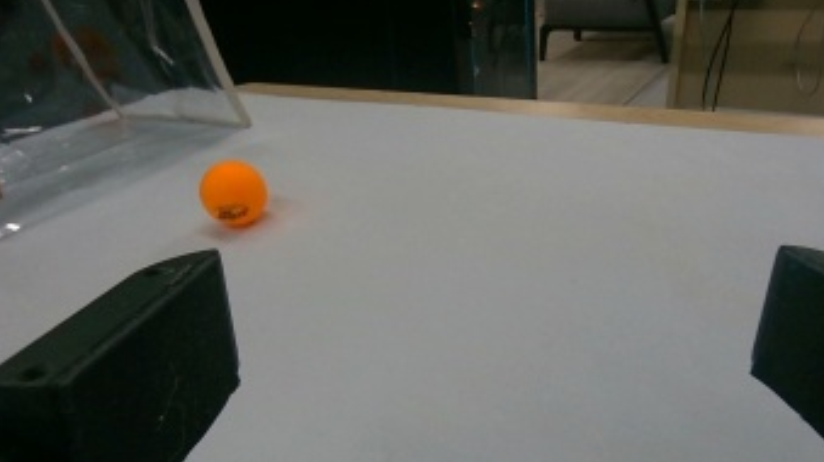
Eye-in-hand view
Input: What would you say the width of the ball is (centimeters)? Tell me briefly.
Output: Maybe 4.0 centimeters.
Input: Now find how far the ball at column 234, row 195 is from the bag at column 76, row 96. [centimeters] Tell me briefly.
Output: My estimate is 33.6 centimeters.
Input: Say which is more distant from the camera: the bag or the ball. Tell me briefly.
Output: That's the bag.
